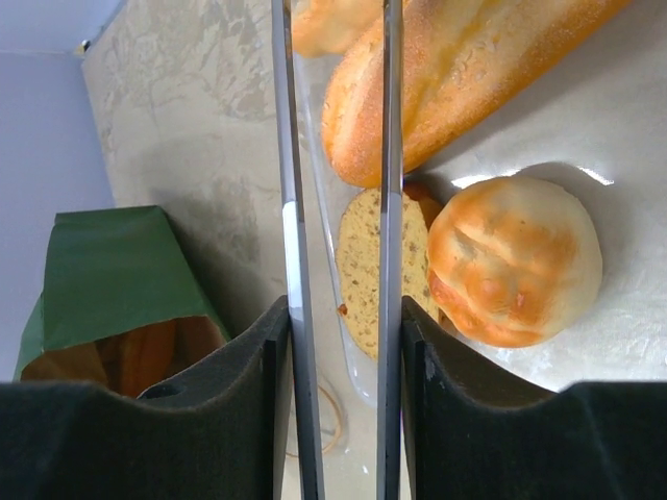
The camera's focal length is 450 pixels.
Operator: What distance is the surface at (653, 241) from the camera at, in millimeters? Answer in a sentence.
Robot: The depth of the surface at (653, 241) is 178 mm.
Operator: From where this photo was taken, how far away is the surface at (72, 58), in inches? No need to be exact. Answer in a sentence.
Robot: The distance between the lens and the surface at (72, 58) is 28 in.
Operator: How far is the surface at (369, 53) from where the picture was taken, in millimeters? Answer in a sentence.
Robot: The estimated depth of the surface at (369, 53) from the camera is 205 mm.
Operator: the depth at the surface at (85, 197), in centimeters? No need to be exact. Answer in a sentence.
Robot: In camera coordinates, the surface at (85, 197) has a depth of 71 cm.
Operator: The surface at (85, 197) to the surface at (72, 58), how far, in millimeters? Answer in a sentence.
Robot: A string stretched from the surface at (85, 197) to the surface at (72, 58) would measure 211 mm.
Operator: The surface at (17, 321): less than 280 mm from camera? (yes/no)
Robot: no
